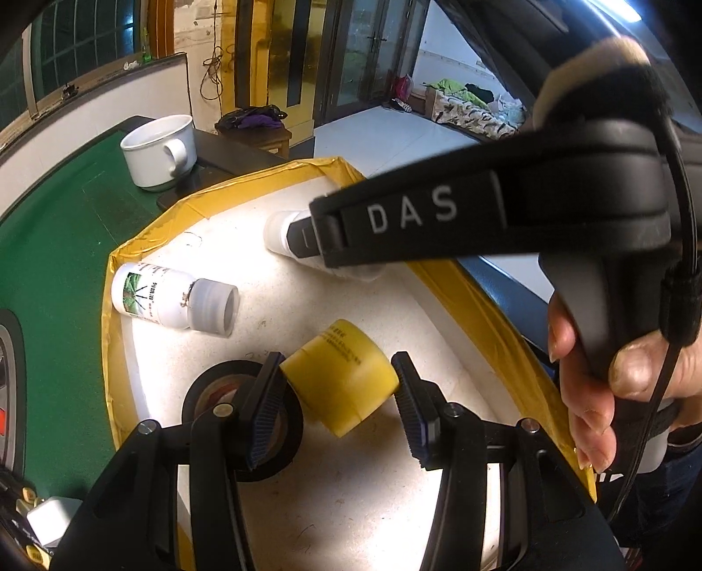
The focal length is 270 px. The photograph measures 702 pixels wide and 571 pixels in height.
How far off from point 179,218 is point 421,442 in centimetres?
17.6

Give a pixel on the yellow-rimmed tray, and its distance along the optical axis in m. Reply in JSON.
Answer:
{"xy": [145, 233], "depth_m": 0.140}

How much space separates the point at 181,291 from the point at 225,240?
0.047 metres

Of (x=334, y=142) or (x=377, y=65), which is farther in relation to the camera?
(x=377, y=65)

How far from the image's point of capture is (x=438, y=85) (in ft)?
9.307

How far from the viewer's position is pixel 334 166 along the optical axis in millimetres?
184

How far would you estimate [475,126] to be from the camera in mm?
2728

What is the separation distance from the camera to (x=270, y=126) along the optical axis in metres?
1.006

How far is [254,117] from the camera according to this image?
966 mm

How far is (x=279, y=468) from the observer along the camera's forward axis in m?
0.104

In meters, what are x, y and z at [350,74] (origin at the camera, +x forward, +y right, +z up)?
(2.122, 0.133, 2.172)

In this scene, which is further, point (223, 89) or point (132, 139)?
point (223, 89)

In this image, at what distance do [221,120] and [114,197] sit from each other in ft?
3.287

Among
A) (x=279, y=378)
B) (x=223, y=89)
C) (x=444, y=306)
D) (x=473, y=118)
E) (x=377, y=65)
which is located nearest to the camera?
(x=279, y=378)

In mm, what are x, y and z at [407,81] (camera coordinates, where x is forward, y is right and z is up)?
(2932, 996, 2939)

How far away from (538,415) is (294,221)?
16.8 cm

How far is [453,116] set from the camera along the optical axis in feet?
9.158

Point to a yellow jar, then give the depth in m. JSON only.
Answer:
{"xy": [340, 378], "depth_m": 0.094}

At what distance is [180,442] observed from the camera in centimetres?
6.3

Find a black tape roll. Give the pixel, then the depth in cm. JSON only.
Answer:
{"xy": [206, 387], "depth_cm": 11.5}
